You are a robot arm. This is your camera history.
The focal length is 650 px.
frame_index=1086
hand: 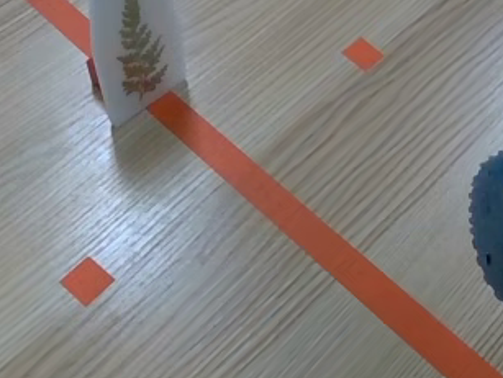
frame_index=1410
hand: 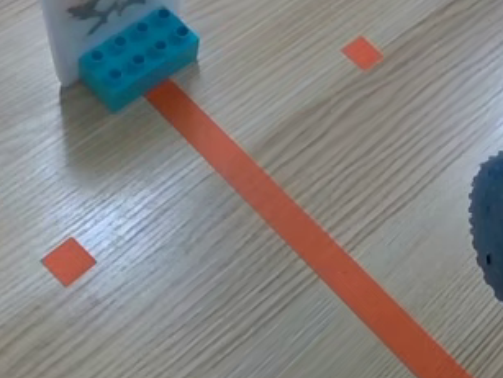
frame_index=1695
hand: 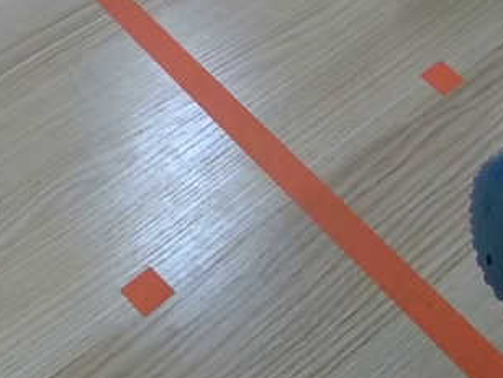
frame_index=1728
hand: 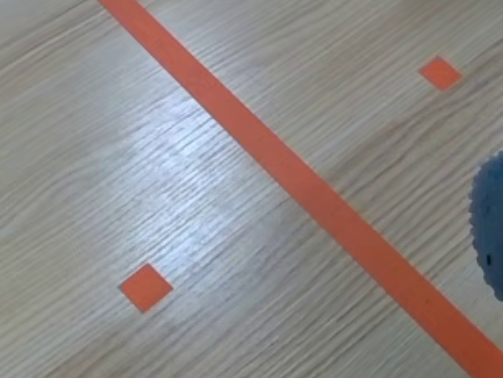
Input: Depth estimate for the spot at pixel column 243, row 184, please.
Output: 0.354m
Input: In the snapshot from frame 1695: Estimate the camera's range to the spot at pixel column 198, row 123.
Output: 0.375m
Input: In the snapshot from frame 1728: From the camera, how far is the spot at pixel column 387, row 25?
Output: 0.414m
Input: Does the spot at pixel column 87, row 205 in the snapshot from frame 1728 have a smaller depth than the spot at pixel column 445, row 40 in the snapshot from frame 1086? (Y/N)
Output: Y
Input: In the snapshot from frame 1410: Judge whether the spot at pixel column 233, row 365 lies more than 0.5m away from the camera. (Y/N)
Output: N
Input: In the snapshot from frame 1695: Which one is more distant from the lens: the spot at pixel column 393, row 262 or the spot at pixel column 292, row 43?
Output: the spot at pixel column 292, row 43
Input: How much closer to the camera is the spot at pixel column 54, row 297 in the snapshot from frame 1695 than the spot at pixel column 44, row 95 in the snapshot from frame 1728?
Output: 0.060m
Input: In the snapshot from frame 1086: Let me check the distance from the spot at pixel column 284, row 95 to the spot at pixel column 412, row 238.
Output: 0.110m
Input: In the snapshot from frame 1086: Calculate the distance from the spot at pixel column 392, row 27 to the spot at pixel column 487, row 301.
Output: 0.182m
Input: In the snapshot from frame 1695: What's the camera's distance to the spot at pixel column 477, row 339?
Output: 0.318m
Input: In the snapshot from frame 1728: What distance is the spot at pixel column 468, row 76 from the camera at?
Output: 0.396m
